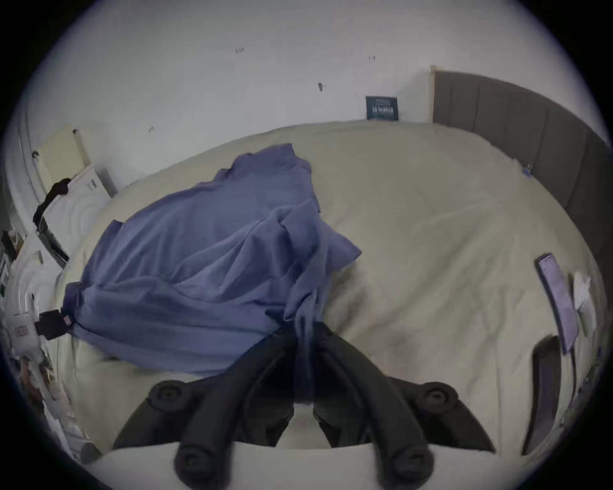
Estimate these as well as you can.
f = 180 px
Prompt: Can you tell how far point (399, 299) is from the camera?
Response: 14.3 cm.

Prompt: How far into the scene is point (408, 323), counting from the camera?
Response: 12.7 cm.

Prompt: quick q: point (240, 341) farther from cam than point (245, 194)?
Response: No.

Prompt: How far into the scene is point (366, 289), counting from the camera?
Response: 15.5 cm.

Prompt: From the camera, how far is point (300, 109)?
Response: 71.7 cm.

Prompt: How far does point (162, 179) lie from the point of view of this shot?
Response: 56.3 cm.

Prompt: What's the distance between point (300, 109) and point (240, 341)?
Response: 93.9 cm.

